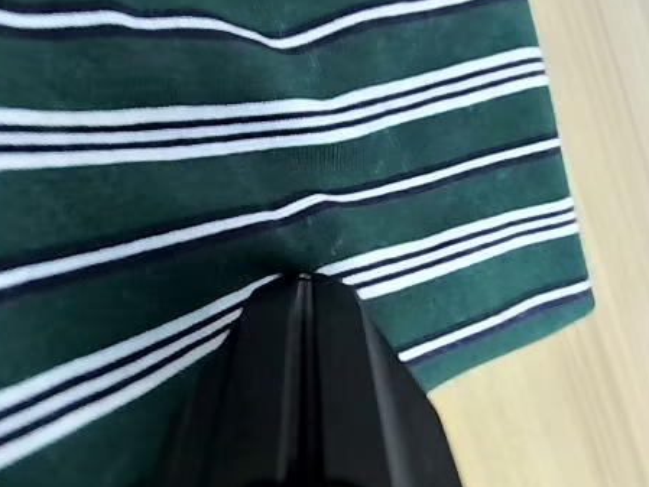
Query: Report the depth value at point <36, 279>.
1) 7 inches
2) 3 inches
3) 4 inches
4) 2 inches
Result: 2
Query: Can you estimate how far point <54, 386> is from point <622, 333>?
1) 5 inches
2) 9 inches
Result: 2
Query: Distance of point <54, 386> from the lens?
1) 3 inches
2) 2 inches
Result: 1
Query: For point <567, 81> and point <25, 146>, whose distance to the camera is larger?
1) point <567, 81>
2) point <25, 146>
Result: 1
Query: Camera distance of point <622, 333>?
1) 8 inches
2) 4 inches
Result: 1
